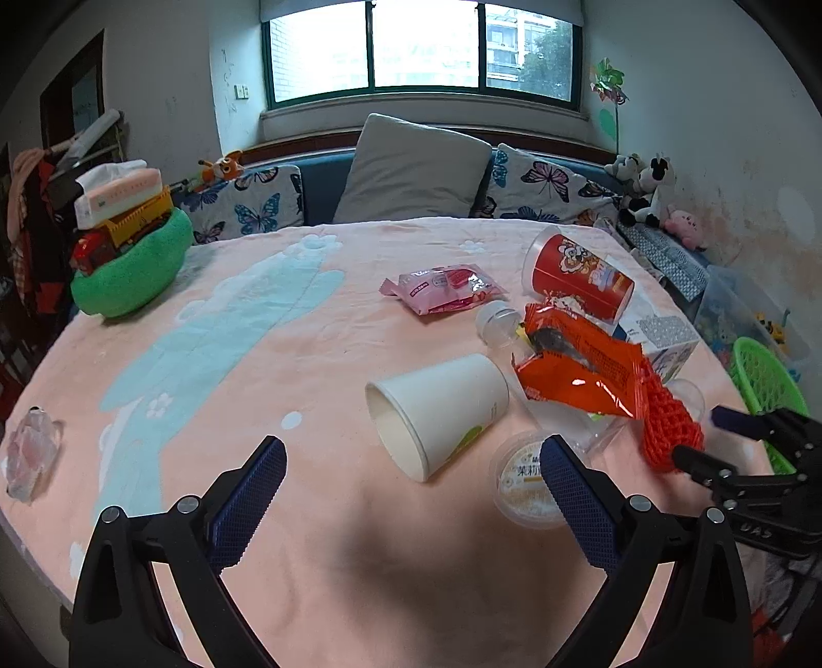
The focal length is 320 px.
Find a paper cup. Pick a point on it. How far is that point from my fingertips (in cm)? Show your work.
Where the fingertips would meet: at (409, 432), depth ≈ 13.1 cm
Paper cup: at (429, 413), depth ≈ 18.4 cm
Forward = object depth - fingertip depth = 18.4 - 13.1 = 5.3 cm
Right of the fingertips ≈ 1.2 cm
Down from the fingertips ≈ 0.3 cm
Straight-line distance = sqrt(forward^2 + right^2 + down^2) = sqrt(5.3^2 + 1.2^2 + 0.3^2) = 5.4 cm
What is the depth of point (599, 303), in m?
0.278
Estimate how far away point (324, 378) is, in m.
0.283
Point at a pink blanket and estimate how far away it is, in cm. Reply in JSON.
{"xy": [363, 564], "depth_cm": 16.4}
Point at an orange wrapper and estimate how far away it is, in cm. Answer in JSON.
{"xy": [586, 369], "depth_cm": 18.4}
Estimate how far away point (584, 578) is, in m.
0.142
